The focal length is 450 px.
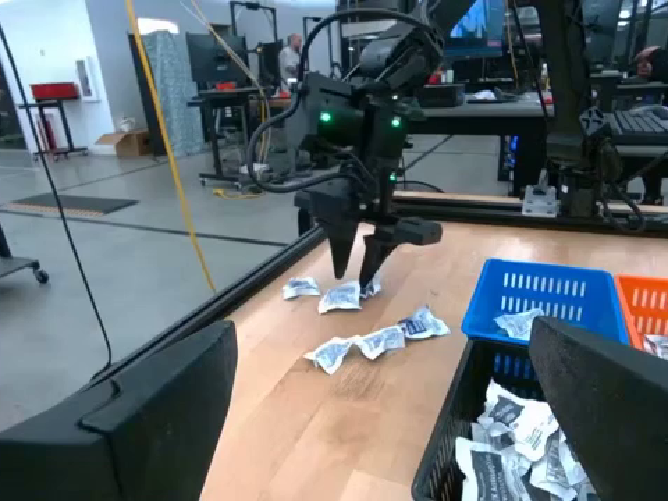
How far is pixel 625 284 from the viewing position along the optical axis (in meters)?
0.418

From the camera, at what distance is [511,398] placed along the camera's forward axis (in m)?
0.303

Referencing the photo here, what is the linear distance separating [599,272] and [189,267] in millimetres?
2198

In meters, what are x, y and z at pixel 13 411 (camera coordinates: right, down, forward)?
(-1.037, 0.520, 1.447)

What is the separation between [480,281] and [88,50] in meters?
5.006

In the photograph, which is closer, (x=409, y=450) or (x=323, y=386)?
(x=409, y=450)

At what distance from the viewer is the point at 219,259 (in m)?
2.402

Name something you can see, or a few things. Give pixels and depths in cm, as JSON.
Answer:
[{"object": "bins", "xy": [491, 373], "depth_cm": 34.3}]

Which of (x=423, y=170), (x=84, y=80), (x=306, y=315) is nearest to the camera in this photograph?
(x=306, y=315)

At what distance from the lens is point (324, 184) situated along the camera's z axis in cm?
48.0

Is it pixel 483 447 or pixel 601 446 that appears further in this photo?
pixel 483 447

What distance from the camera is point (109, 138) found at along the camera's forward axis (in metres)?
4.633

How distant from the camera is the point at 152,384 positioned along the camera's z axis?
0.237 ft

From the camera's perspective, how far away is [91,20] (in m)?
4.203

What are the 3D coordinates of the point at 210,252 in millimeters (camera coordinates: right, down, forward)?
(-678, 13, 2491)

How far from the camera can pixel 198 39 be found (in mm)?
3905

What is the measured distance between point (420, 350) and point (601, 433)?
1.161 ft

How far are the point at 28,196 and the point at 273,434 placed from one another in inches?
168.46
